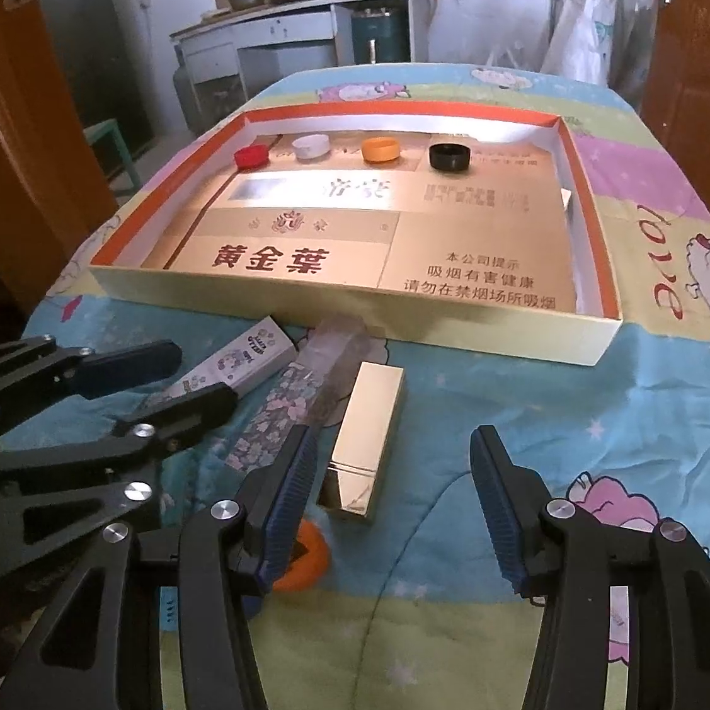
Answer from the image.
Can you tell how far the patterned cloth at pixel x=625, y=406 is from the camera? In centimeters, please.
14.9 cm
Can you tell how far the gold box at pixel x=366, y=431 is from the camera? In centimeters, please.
13.6 cm
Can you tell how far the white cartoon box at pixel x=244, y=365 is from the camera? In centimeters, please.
16.6 cm
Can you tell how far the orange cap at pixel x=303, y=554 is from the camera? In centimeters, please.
11.3 cm
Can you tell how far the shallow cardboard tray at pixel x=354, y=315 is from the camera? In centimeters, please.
17.0 cm
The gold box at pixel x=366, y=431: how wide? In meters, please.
0.018 m
